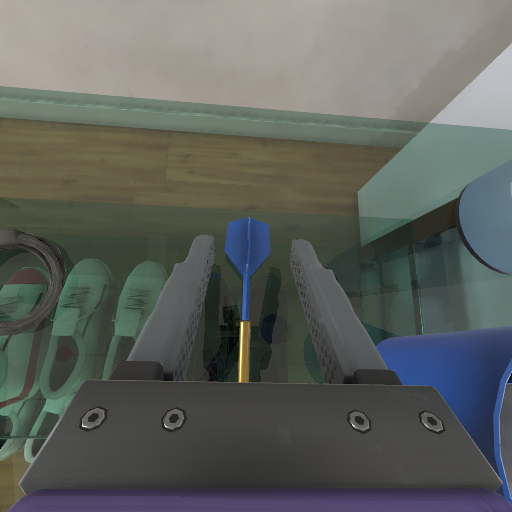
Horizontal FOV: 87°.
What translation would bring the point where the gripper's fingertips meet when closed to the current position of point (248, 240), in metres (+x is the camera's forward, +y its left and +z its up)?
(0.015, 0.003, 0.007)

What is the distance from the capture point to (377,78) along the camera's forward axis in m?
0.76

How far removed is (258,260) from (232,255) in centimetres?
1.9

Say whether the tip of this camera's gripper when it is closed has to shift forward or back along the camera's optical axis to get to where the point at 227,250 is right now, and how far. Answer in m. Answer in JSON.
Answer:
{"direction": "forward", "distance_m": 0.027}

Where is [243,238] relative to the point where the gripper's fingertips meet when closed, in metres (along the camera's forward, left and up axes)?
(0.029, 0.007, 0.009)

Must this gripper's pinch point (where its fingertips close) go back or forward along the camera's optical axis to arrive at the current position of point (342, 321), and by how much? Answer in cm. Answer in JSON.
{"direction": "back", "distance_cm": 7.2}

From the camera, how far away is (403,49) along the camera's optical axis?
67.7cm

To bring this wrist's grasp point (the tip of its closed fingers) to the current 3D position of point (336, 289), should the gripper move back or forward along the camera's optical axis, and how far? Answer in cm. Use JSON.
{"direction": "back", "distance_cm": 5.2}

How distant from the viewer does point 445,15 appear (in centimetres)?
59.9

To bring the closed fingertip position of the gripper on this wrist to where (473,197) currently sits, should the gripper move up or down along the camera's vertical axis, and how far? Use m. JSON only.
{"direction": "up", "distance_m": 0.044}

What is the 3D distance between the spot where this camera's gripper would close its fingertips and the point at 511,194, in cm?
18.7

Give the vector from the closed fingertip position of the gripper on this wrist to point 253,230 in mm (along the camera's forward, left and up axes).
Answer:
(30, 0, 15)

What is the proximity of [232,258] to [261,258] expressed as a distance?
0.02 meters

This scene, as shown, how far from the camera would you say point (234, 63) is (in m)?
0.72

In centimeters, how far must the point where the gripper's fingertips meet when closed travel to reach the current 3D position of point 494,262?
20.4

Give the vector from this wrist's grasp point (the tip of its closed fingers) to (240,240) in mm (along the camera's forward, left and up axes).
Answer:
(28, 9, 7)

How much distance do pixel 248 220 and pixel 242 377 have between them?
11.1 centimetres

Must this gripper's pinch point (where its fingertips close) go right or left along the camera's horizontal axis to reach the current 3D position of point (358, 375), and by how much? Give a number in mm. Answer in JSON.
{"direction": "right", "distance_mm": 31}

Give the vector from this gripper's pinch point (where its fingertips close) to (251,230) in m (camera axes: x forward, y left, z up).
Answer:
(0.030, 0.001, 0.015)

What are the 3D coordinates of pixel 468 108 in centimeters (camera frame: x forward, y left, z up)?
(51.6, -41.1, 28.5)
